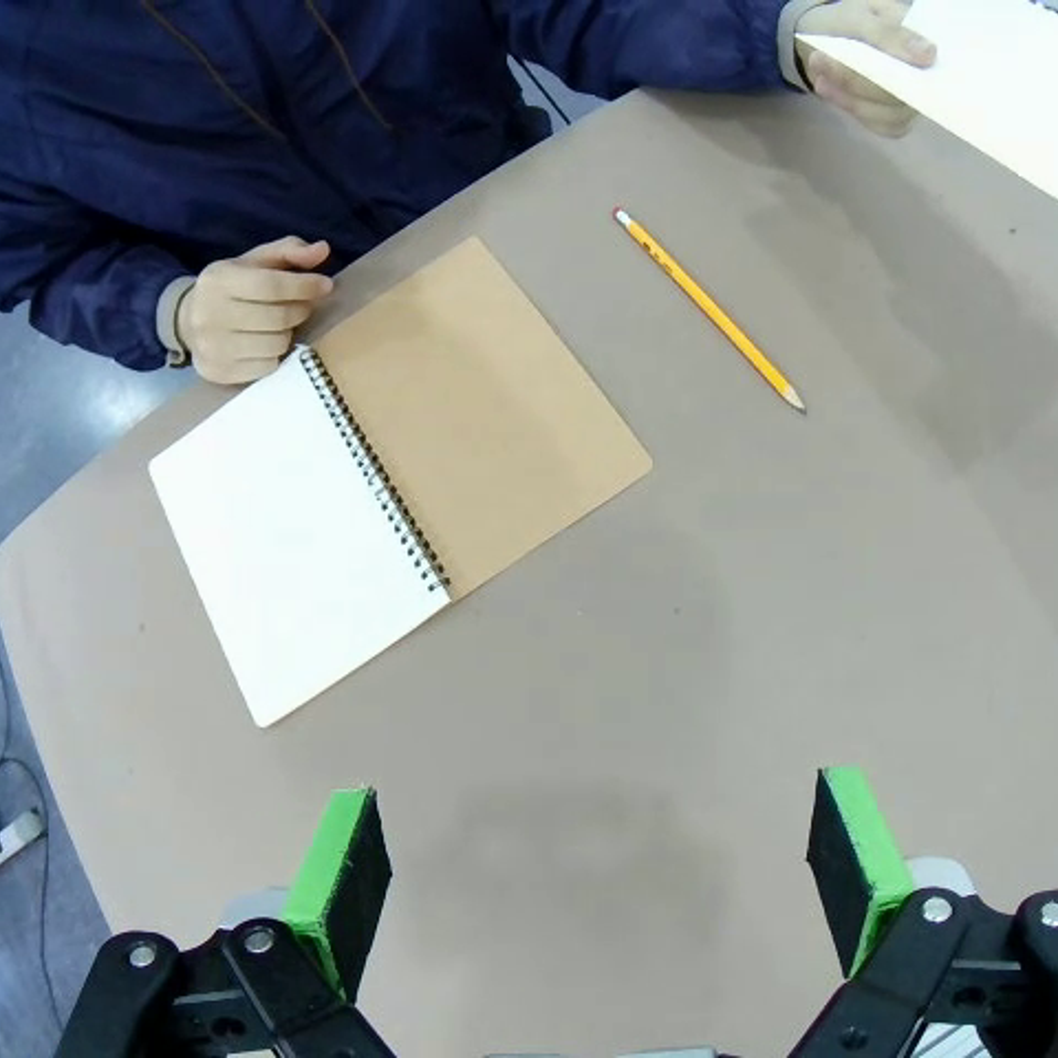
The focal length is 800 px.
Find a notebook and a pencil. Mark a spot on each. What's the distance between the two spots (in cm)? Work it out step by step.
Notebook: at (424, 446), depth ≈ 47.4 cm
Pencil: at (635, 230), depth ≈ 47.6 cm
Offset across the image ≈ 19.1 cm
Depth offset = 47.6 - 47.4 = 0.2 cm
Distance = √(offset across the image² + depth offset²) = √(19.1² + 0.2²) = 19.1 cm
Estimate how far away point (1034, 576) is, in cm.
37.7
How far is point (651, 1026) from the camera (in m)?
0.363
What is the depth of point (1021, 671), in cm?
36.7
